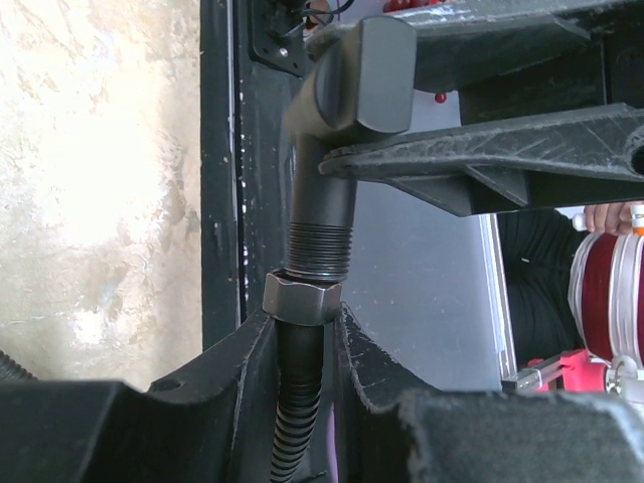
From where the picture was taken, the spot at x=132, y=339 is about 11.0 inches away.
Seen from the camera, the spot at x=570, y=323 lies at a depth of 38.0 inches.
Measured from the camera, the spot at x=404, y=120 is 3.4 inches away.
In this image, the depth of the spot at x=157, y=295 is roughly 11.7 inches.
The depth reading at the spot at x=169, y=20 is 13.5 inches.
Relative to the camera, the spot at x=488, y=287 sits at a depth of 27.6 inches.
